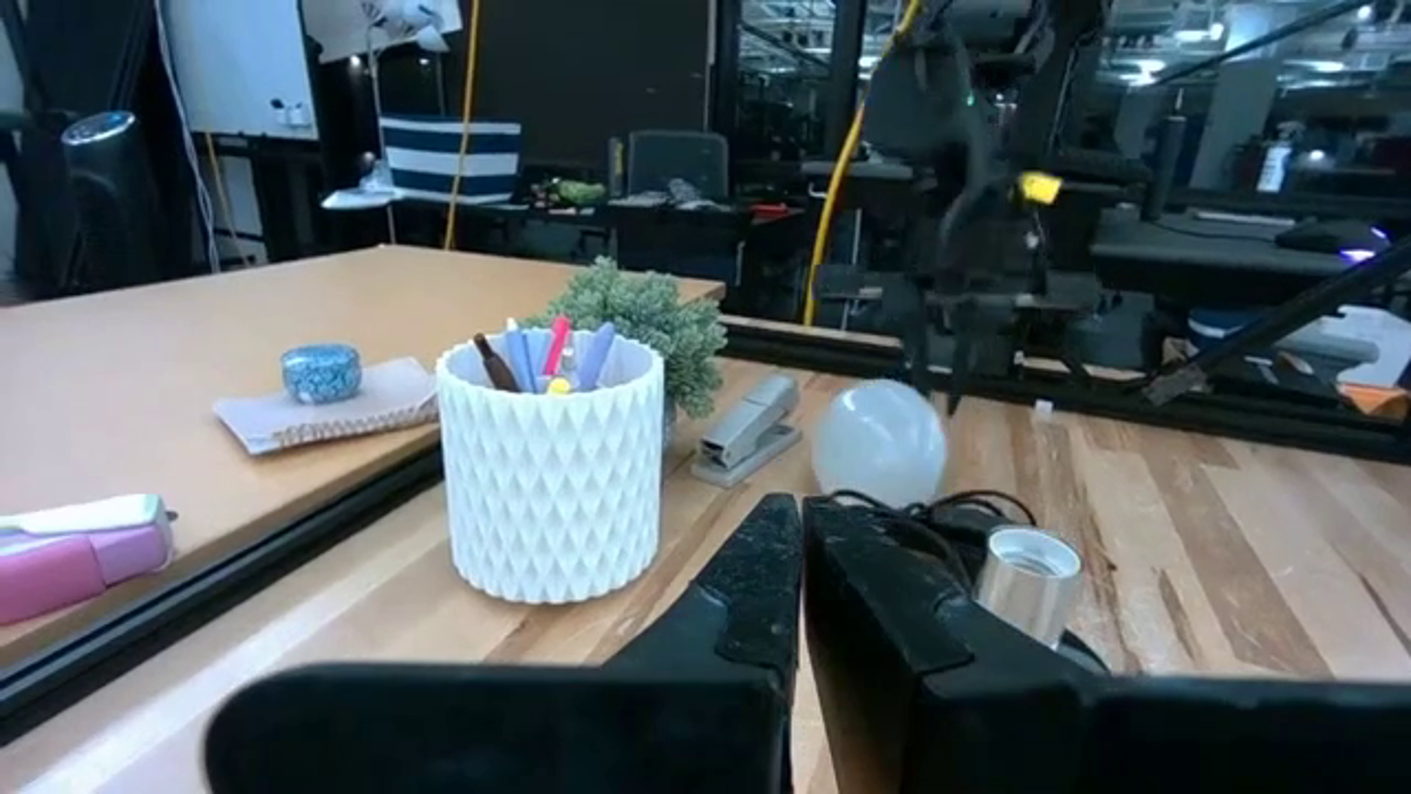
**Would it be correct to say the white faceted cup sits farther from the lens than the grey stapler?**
no

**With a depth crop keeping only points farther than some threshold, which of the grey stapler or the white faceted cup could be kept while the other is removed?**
the grey stapler

